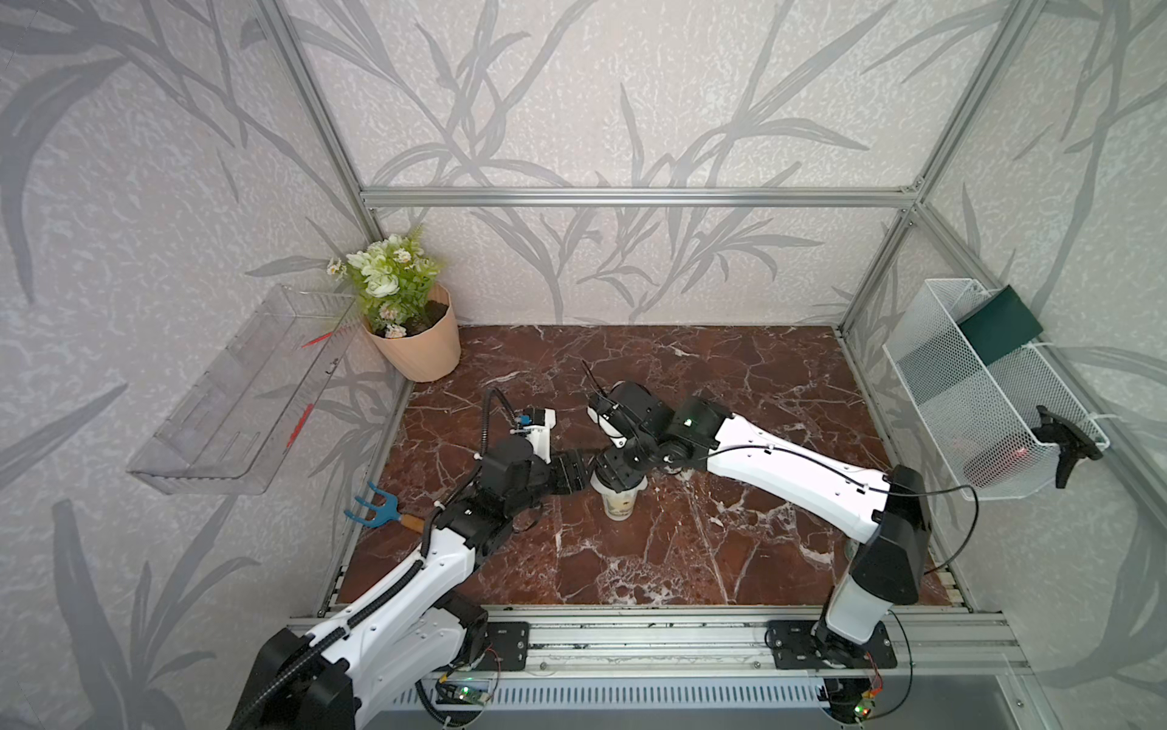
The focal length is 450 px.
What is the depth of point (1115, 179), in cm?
60.9
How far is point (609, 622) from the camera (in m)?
0.787
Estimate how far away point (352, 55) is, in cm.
77.2
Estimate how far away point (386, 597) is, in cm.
47.6
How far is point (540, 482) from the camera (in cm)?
68.9
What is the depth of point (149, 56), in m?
0.548
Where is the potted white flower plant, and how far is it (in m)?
(409, 314), 1.042 m
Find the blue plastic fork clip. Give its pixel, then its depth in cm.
(387, 513), 90.2 cm
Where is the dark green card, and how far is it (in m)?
(1001, 325), 0.739 m
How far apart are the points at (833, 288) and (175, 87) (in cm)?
130.8
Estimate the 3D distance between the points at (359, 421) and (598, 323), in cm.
62.8
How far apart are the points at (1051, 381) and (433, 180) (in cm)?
114.8
